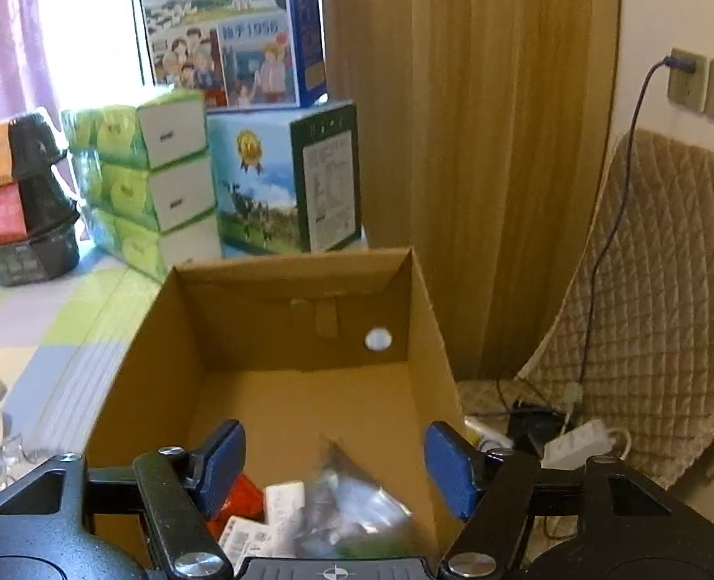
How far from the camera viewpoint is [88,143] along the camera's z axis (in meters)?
0.56

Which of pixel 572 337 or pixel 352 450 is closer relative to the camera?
pixel 352 450

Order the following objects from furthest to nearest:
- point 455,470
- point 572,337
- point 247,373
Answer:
1. point 572,337
2. point 247,373
3. point 455,470

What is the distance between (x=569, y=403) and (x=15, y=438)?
82.9cm

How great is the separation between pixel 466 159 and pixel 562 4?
32.6cm

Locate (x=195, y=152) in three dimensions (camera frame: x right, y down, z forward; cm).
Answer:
(-19.8, -17.3, 54.0)

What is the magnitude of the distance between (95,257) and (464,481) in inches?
29.50

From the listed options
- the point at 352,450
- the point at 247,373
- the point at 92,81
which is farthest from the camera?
the point at 92,81

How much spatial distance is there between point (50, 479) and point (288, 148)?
49.2 cm

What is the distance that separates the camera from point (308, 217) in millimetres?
577

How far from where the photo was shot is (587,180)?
0.79 metres

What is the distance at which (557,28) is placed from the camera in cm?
62.6

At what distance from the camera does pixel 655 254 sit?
22.74 inches

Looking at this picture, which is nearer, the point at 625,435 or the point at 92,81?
the point at 625,435

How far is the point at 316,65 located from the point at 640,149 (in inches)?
19.11

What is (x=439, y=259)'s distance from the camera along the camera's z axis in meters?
0.84

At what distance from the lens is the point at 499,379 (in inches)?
35.17

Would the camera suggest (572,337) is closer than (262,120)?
No

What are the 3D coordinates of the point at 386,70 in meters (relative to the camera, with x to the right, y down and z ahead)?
(0.047, -0.328, 0.642)

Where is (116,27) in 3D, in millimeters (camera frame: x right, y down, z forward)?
(-849, -970, 1336)

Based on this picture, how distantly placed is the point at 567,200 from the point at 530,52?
0.29 meters

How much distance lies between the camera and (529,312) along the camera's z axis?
3.085 ft

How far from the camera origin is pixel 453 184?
76.2 cm
